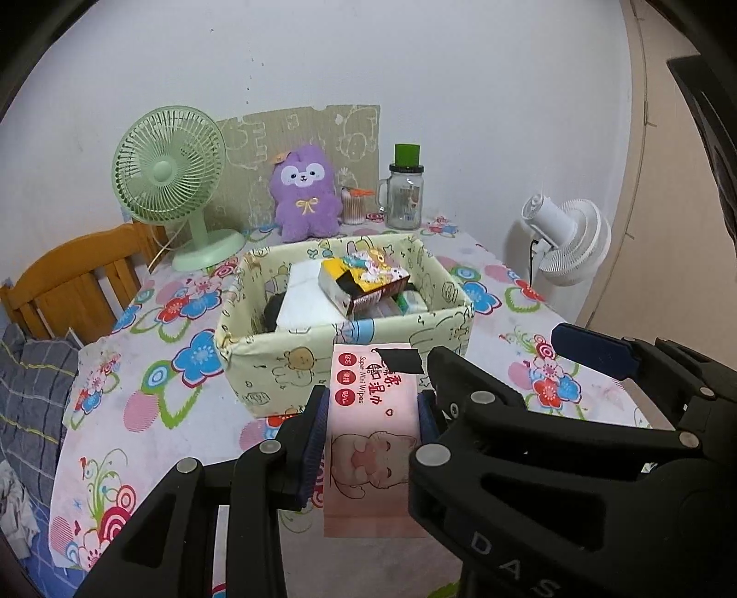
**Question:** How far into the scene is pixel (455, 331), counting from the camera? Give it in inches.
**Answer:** I'd estimate 8.3 in.

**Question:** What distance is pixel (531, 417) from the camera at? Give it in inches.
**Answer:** About 2.5 in from the camera.

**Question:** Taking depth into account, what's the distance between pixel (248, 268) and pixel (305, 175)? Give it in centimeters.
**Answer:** It comes to 34.1 cm.

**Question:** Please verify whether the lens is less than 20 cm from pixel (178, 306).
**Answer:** Nope

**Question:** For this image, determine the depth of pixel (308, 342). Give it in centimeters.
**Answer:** That's 18.3 cm.

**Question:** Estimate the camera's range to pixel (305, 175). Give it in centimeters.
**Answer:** 51.2 cm, roughly.

